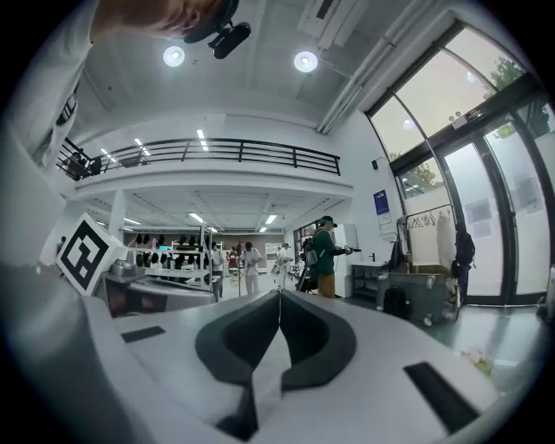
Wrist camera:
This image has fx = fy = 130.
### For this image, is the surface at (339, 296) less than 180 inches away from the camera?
Yep.

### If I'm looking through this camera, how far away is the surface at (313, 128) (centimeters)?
351.0

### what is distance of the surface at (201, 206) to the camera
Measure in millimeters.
3560

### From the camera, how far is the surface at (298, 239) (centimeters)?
591.1

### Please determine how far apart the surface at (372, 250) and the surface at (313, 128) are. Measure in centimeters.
384.8

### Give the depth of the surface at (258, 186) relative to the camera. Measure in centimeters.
239.7

